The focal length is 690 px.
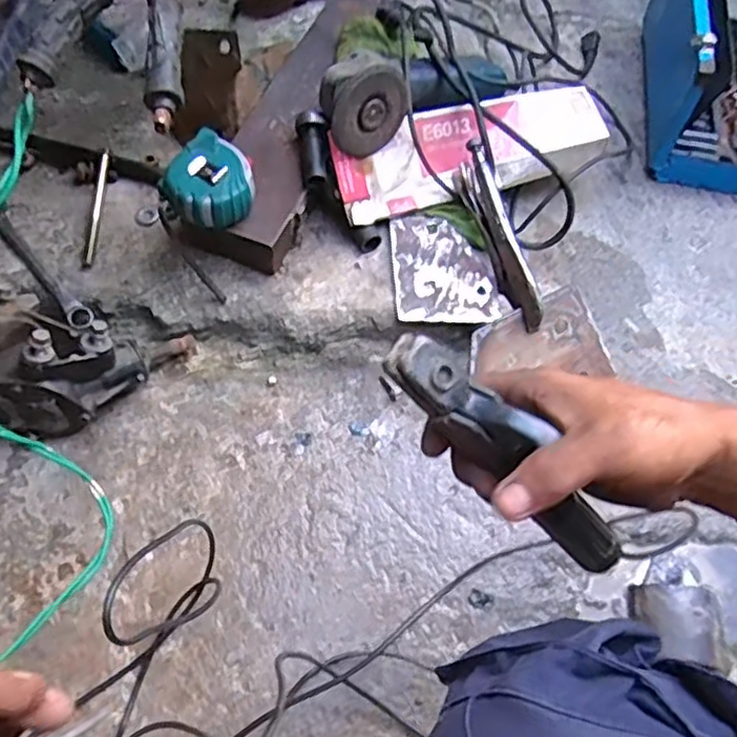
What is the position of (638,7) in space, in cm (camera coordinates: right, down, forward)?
(45.9, -61.2, 116.3)

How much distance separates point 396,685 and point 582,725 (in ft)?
1.269

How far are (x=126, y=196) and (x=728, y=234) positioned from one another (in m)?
0.771

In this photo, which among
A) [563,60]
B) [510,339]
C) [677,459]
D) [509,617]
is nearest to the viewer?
[677,459]

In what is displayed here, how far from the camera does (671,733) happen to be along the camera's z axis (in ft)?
0.885

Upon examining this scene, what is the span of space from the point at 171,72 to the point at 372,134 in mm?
379

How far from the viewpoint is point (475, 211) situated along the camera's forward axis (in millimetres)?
802

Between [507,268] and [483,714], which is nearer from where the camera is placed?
[483,714]

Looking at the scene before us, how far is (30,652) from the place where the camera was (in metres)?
0.596

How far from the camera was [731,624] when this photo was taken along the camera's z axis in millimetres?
657

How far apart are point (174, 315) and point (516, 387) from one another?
0.492 metres

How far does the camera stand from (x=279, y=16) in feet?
3.227

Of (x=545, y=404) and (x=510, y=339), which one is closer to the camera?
(x=545, y=404)

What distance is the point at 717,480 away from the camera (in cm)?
33.6

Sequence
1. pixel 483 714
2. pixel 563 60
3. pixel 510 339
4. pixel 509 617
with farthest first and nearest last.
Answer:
pixel 563 60
pixel 510 339
pixel 509 617
pixel 483 714

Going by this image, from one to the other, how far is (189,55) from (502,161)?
1.279 ft

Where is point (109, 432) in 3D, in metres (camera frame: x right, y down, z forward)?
(-0.266, 0.065, 0.705)

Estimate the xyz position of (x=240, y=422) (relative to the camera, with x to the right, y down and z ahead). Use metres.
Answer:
(-0.134, 0.057, 0.718)

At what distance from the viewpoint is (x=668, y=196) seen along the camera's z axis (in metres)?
0.938

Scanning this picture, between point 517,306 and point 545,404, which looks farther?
point 517,306

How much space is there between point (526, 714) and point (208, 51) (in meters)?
0.766

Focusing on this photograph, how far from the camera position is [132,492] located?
67.9 centimetres

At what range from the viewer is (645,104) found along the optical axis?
1015mm
